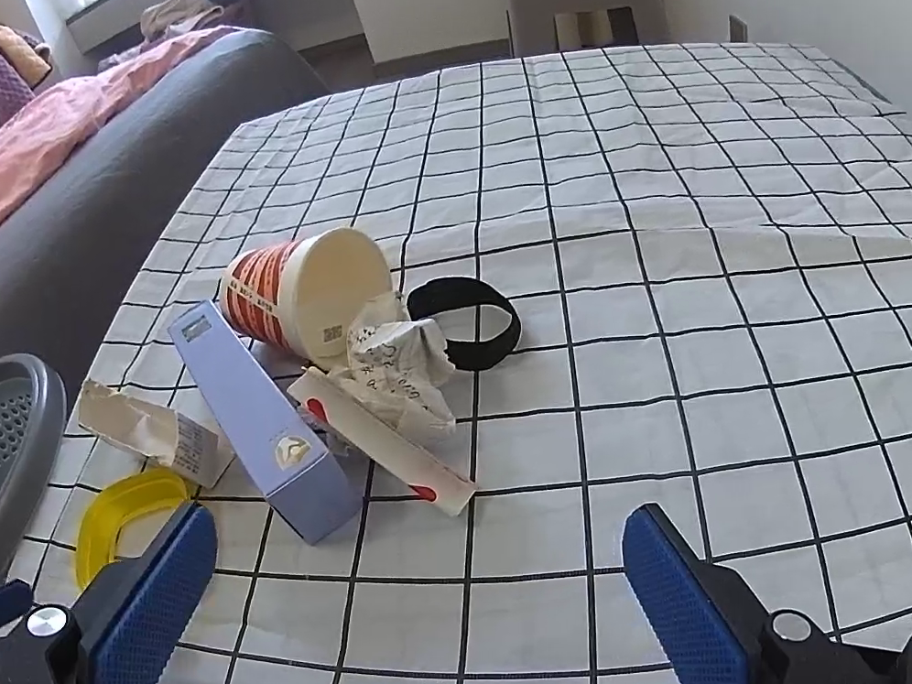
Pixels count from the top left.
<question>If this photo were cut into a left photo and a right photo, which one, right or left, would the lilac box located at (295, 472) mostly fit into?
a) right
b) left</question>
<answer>b</answer>
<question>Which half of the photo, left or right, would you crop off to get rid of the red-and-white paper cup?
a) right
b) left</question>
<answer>b</answer>
